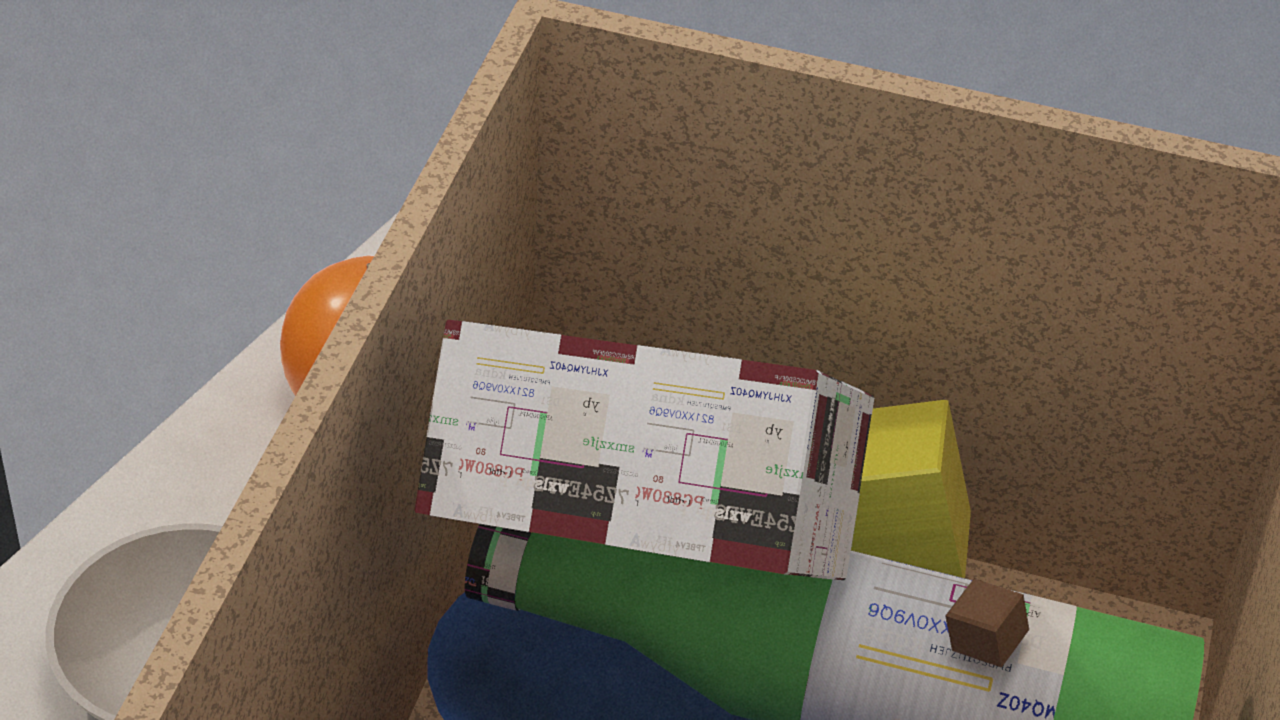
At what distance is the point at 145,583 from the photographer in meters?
0.89

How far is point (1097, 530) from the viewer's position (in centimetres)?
89.8

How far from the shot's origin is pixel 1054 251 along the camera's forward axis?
0.81m

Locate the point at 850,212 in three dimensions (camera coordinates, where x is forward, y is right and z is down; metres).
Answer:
(0.827, 0.074, -0.052)

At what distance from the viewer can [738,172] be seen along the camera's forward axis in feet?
2.72

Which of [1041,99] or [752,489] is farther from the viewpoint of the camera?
[1041,99]

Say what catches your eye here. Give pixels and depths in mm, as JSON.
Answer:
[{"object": "bottle", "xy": [837, 636], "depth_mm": 724}, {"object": "cube", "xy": [987, 622], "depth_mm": 699}]

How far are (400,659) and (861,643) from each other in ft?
0.60

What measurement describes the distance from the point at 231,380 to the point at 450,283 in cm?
24.0

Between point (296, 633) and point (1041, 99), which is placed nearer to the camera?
point (296, 633)

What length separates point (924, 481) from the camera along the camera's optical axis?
0.80m

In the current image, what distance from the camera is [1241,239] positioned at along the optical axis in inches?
30.97

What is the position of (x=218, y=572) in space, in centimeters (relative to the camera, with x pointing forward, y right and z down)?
(62.5, -11.2, 5.6)

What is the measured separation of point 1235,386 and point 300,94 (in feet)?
4.94

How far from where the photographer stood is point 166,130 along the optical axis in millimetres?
2169

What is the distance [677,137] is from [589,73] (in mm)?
38

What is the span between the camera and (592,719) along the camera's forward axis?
0.79 meters

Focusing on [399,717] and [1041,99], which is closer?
[399,717]
